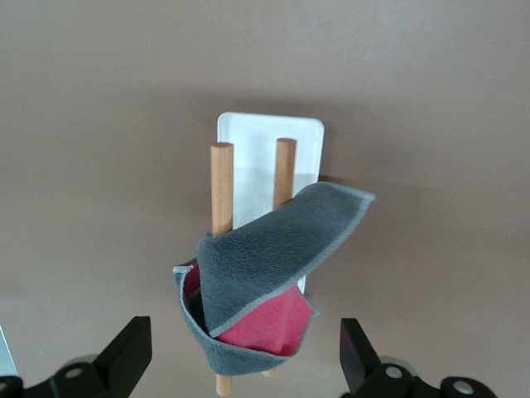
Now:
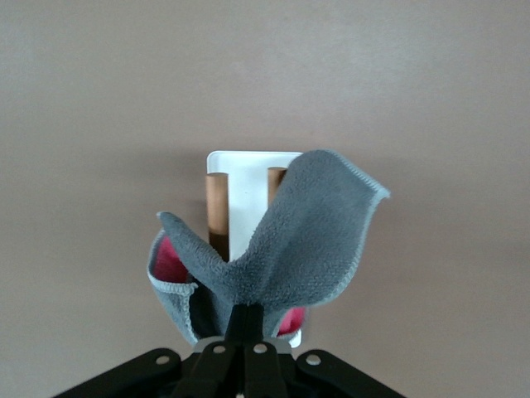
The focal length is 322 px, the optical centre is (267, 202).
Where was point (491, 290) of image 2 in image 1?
[500, 274]
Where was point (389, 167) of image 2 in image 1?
[409, 140]
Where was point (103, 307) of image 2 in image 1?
[115, 258]
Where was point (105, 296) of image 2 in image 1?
[116, 248]
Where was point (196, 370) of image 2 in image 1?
on the gripper
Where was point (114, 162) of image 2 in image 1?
[124, 117]
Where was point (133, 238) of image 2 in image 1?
[143, 195]
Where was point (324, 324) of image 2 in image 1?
[326, 292]
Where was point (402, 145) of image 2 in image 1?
[426, 117]
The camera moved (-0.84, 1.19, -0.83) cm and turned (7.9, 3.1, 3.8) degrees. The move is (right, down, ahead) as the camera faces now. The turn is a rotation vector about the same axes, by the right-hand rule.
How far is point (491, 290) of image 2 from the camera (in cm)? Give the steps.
Same point in image 1: (500, 274)
Lens distortion: small
Without the rotation = (500, 274) rotated by (-7.9, -3.1, -3.8) degrees = (488, 303)
Shift in y = 303 - 290 = 13 px
Pixels from centre = 303 - 202 = 101 px
Depth = (focal length * move down - pixels from centre * move ahead) / shift = (322 * 1.19 - 101 * (-0.83)) / 13 = (383.18 - (-83.83)) / 13 = 467.01 / 13 = 35.9 cm
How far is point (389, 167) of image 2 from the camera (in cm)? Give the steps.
Same point in image 1: (409, 140)
Lens distortion: small
Without the rotation = (409, 140) rotated by (-7.9, -3.1, -3.8) degrees = (384, 178)
Shift in y = 178 - 167 = 11 px
Pixels from centre = 178 - 202 = -24 px
Depth = (focal length * move down - pixels from centre * move ahead) / shift = (322 * 1.19 - (-24) * (-0.83)) / 11 = (383.18 - 19.92) / 11 = 363.26 / 11 = 33.0 cm
